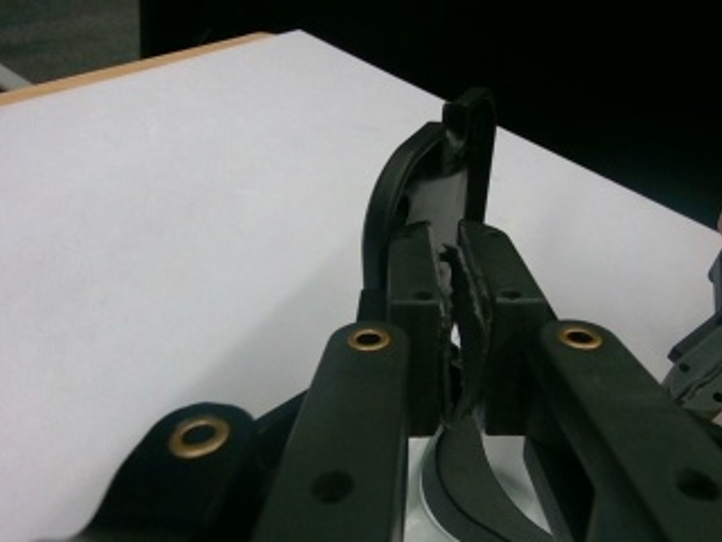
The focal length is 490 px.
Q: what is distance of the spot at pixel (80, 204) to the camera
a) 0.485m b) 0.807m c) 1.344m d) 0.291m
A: d) 0.291m
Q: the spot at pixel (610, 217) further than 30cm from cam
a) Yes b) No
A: a) Yes
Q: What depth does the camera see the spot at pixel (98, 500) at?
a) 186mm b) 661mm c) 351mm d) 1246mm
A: a) 186mm
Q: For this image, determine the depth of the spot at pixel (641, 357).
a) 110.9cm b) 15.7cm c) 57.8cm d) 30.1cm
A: d) 30.1cm
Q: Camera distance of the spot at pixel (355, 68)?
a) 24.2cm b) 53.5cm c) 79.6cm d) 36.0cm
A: b) 53.5cm
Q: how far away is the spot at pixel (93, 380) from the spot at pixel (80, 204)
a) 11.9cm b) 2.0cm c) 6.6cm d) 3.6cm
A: a) 11.9cm
